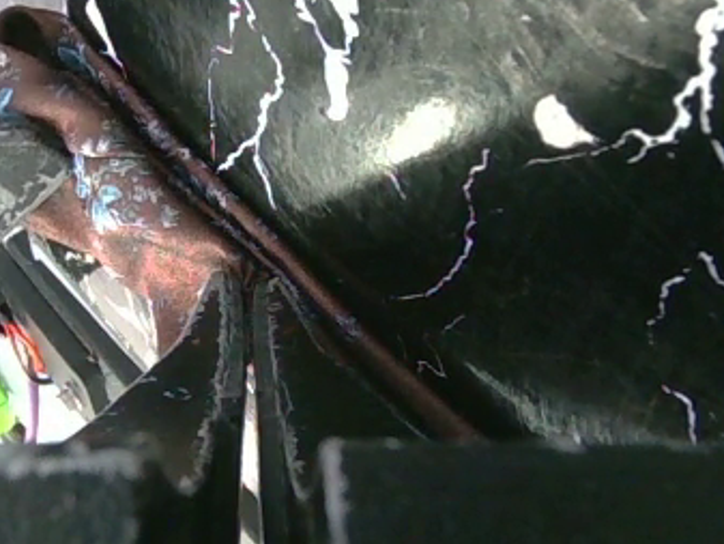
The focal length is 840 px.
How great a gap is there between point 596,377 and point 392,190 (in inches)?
1.29

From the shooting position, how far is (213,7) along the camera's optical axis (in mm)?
116

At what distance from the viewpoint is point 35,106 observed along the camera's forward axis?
0.483ft

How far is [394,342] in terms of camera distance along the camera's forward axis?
134 mm

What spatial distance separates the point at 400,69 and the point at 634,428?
4.9cm

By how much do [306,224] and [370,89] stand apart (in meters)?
0.04

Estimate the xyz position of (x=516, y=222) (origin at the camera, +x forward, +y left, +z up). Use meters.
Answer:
(0.095, -0.017, 0.006)

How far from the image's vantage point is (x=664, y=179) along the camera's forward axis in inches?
3.03

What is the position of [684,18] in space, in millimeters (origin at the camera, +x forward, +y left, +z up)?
(66, -25, 20)

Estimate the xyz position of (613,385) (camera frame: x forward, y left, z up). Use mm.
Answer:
(100, -28, -12)

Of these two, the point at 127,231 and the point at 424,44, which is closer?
the point at 424,44

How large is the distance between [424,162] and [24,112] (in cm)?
8.6

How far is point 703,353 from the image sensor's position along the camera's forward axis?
0.09 meters

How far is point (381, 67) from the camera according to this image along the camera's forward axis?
96 mm

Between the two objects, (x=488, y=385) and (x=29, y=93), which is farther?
(x=29, y=93)

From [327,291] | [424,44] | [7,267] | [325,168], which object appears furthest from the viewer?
[7,267]

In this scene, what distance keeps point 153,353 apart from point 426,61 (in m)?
0.19

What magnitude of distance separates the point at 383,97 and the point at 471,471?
70 millimetres

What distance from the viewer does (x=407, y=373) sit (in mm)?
135

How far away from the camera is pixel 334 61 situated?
102 mm

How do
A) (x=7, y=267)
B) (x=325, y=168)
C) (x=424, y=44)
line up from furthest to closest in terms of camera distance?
(x=7, y=267) > (x=325, y=168) > (x=424, y=44)

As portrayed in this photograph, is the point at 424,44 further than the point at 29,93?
No

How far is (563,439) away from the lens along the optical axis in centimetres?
11.4
